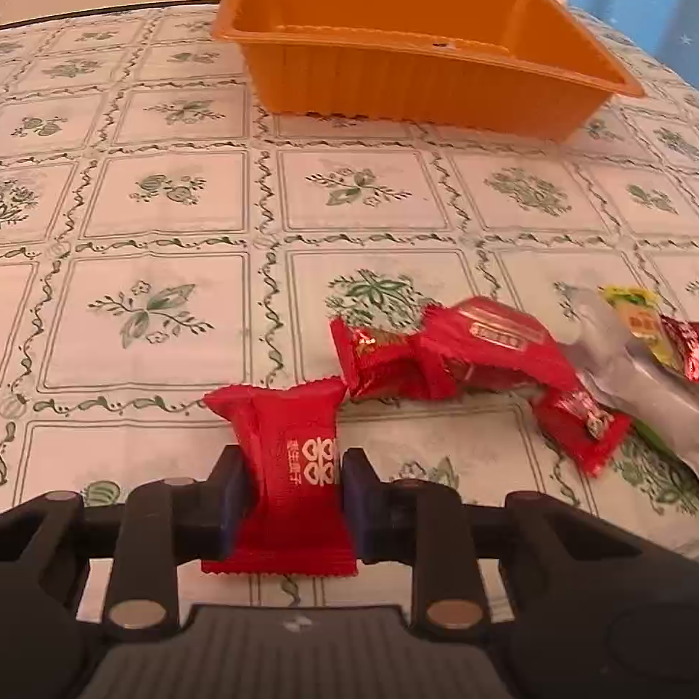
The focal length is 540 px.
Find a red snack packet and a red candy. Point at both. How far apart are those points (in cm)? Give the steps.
Red snack packet: at (296, 532), depth ≈ 13.9 cm
Red candy: at (490, 345), depth ≈ 16.4 cm
Offset in the image plane ≈ 7.9 cm
Depth offset = 16.4 − 13.9 = 2.5 cm
Total distance = √(offset in the image plane² + depth offset²) = √(7.9² + 2.5²) = 8.3 cm
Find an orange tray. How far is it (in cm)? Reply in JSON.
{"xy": [506, 60], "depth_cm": 26.7}
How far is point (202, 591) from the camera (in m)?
0.146
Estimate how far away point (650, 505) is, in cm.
16.6
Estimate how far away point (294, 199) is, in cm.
27.3
